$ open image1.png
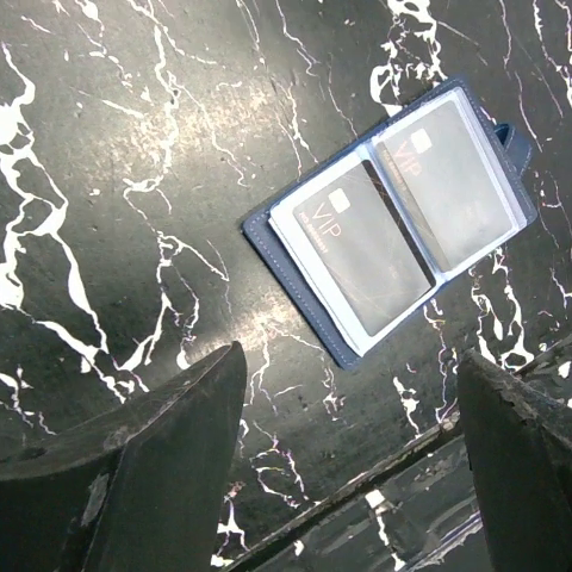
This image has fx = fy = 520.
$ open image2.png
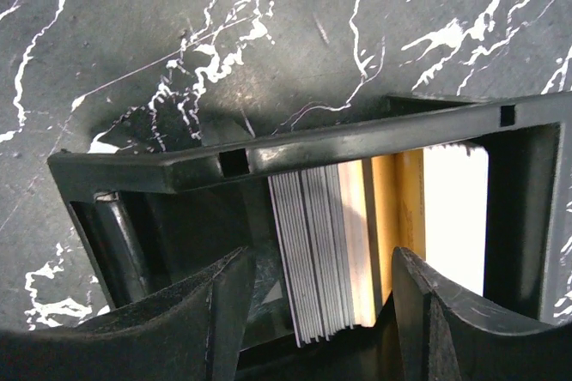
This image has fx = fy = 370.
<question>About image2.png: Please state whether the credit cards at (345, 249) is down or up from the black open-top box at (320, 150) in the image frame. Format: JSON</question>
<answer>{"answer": "down"}</answer>
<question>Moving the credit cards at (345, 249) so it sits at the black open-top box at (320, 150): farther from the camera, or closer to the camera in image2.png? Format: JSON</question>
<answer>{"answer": "closer"}</answer>
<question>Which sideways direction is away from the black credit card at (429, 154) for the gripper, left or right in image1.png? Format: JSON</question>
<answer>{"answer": "left"}</answer>
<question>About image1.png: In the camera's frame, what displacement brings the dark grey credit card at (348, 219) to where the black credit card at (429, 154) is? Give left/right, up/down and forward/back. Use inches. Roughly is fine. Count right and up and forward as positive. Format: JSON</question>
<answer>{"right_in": 2, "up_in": 2, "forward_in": 1}</answer>
